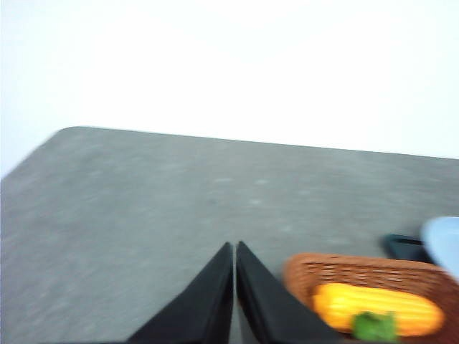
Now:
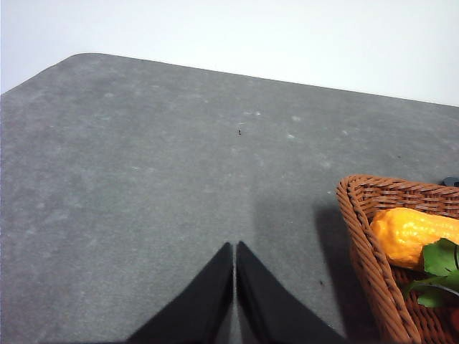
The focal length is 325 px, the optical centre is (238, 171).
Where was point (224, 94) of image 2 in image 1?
[198, 161]
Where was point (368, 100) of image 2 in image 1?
[325, 156]
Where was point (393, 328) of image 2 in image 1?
out of view
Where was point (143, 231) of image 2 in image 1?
[130, 312]
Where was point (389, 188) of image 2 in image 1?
[329, 263]
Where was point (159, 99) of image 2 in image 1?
[140, 173]
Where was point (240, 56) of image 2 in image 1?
[211, 122]
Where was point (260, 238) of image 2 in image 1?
hidden
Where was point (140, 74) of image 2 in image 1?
[121, 146]
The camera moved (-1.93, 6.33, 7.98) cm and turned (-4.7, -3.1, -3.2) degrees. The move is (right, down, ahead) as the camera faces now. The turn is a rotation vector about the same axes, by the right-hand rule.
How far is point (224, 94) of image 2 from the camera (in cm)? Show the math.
In image 1: (198, 161)
Lens distortion: small
With the camera's turn undone = (198, 161) rotated by (4.7, 3.1, 3.2) degrees = (217, 133)
Parallax in y = 133 − 94 = 39 px
Pixels from centre = 133 − 171 = -38 px
Depth = (focal length × move down − pixels from centre × move ahead) / parallax = (325 × 6.33 − (-38) × 7.98) / 39 = (2057.25 − (-303.24)) / 39 = 2360.49 / 39 = 60.5 cm
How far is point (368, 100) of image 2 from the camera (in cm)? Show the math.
In image 1: (325, 156)
Lens distortion: small
With the camera's turn undone = (325, 156) rotated by (4.7, 3.1, 3.2) degrees = (346, 134)
Parallax in y = 134 − 100 = 34 px
Pixels from centre = 134 − 171 = -37 px
Depth = (focal length × move down − pixels from centre × move ahead) / parallax = (325 × 6.33 − (-37) × 7.98) / 34 = (2057.25 − (-295.26)) / 34 = 2352.51 / 34 = 69.2 cm
